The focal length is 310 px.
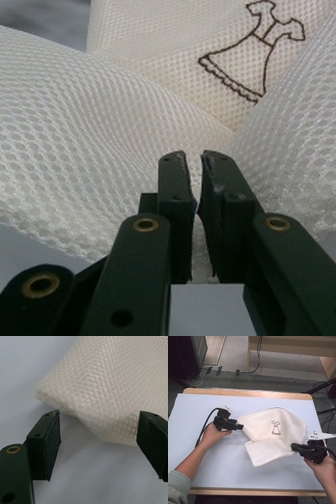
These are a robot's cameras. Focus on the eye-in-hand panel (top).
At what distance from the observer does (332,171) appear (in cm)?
9.8

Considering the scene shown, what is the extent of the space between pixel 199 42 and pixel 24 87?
0.475 ft

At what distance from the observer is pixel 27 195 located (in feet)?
0.31

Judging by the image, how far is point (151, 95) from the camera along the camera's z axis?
0.18 metres

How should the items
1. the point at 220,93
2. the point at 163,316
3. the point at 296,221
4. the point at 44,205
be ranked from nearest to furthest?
1. the point at 163,316
2. the point at 296,221
3. the point at 44,205
4. the point at 220,93

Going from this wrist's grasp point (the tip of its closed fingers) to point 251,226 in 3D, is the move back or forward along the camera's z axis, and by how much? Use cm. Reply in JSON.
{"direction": "back", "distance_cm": 4.0}

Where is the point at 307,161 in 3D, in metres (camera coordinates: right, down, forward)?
(0.049, -0.002, 0.105)

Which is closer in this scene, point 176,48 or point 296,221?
point 296,221

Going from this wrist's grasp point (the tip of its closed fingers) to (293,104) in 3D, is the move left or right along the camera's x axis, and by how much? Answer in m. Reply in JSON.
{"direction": "right", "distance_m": 0.043}

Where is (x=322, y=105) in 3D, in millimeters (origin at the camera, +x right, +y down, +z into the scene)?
(62, -25, 120)

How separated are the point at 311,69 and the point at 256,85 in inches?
3.04

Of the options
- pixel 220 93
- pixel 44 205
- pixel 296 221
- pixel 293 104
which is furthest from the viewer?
pixel 220 93

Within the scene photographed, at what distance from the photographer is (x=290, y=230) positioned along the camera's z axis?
2.66 inches

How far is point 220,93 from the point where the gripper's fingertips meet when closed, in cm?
12.4

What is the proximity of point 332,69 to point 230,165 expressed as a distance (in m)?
0.08

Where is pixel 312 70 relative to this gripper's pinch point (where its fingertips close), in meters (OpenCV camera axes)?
(0.055, -0.051, 0.026)

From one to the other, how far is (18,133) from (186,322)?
5.23 inches

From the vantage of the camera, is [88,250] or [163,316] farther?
[88,250]

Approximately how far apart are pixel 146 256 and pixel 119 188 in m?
0.06

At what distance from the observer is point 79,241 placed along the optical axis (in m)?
0.10

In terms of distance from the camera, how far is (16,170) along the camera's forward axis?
0.319 ft

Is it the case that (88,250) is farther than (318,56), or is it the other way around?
(318,56)

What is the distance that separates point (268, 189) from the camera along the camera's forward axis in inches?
4.58

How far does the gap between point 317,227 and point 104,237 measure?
2.74 inches

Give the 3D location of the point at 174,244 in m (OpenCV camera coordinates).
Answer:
(0.002, 0.019, 0.078)

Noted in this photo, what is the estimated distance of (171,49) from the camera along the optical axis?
21.7cm

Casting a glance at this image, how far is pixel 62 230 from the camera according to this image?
9.5 cm
